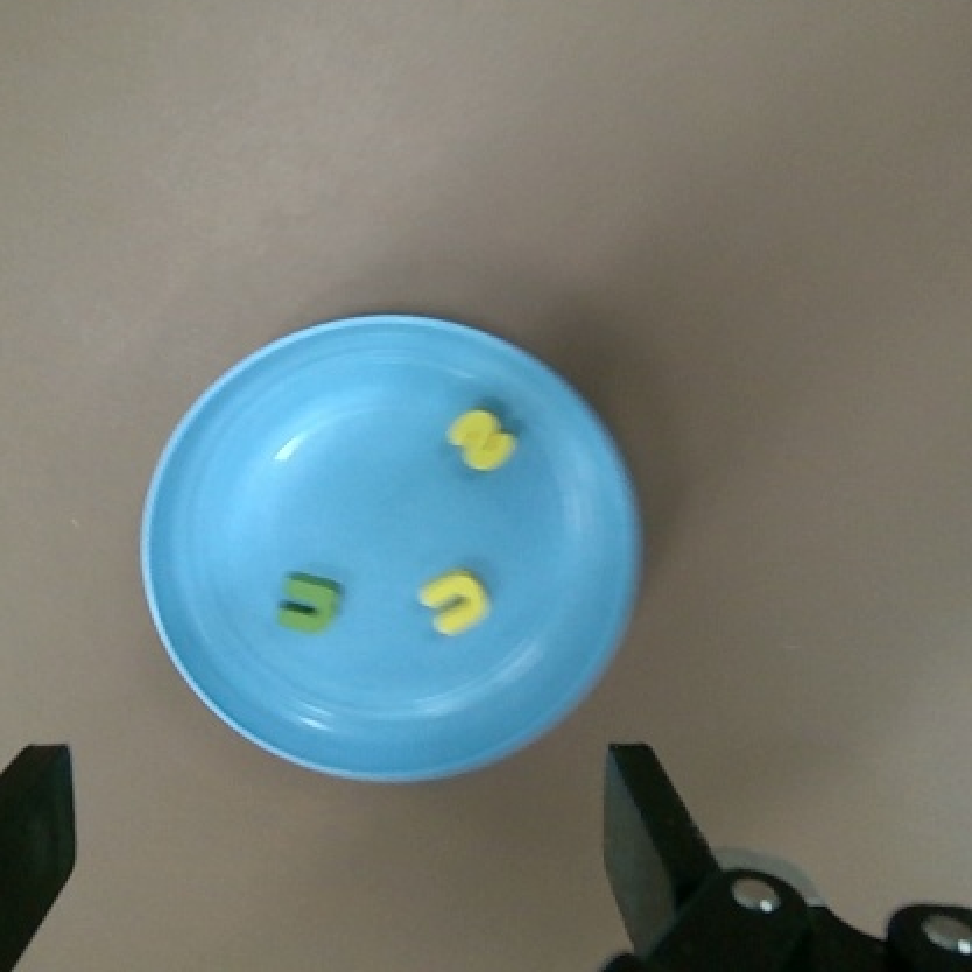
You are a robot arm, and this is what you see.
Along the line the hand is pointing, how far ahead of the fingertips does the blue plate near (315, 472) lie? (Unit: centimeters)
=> 21 centimeters
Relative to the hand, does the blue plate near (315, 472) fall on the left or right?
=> left
